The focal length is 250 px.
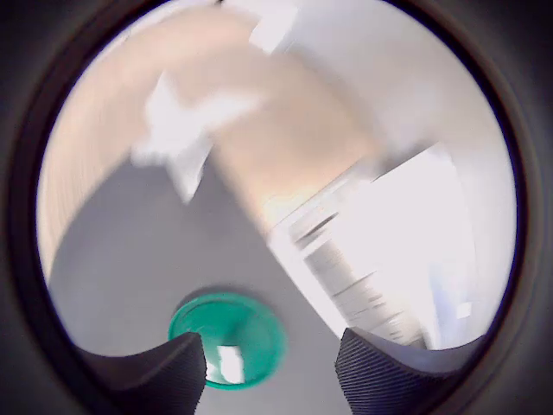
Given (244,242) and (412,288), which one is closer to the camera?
(244,242)

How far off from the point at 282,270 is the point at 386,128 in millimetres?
142

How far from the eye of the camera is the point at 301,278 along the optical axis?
0.170 meters

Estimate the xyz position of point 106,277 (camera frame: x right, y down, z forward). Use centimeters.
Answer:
(-13.3, 4.8, 12.7)

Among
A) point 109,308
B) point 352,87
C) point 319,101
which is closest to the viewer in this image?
point 109,308

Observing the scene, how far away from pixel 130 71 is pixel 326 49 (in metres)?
0.212

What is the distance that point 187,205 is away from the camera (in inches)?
6.11

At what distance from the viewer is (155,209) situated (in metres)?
0.148

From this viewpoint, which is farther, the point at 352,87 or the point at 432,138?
the point at 352,87

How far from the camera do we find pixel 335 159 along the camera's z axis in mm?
191

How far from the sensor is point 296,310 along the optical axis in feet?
0.544

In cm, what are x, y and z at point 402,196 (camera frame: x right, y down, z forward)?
(10.3, -1.5, 18.0)

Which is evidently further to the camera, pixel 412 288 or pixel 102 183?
pixel 412 288

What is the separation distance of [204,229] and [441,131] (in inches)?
7.38

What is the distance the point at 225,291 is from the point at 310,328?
71 millimetres

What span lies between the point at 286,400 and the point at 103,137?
0.289m

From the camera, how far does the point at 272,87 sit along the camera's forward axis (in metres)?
0.185

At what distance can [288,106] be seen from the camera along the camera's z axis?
186mm

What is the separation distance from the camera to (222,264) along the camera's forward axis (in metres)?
0.157

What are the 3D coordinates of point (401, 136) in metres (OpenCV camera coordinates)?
(0.100, -0.064, 0.164)

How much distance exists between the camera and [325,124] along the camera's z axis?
0.635 feet

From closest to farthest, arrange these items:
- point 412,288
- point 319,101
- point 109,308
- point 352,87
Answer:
1. point 109,308
2. point 352,87
3. point 319,101
4. point 412,288

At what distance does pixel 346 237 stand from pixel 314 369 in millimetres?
123
